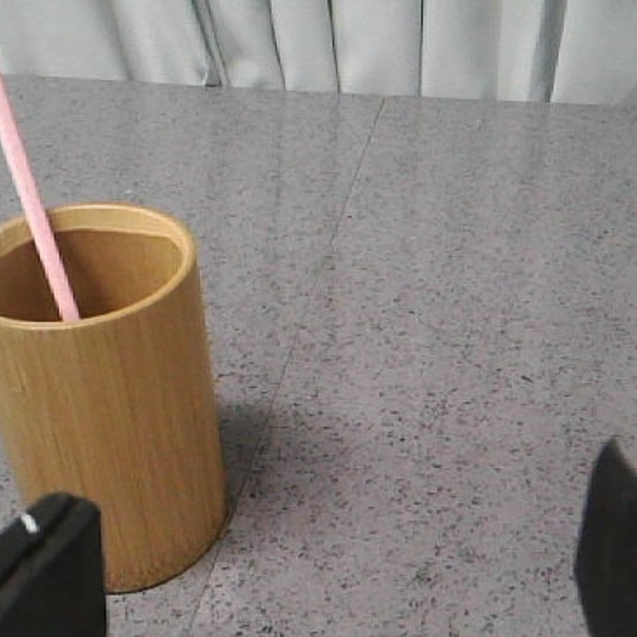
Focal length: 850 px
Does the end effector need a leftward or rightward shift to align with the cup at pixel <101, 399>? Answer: Left
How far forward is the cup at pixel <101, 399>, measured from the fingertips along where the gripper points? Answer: 6.2 in
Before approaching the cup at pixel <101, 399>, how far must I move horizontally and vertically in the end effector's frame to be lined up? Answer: 3.0 in to the left, then 2.2 in down
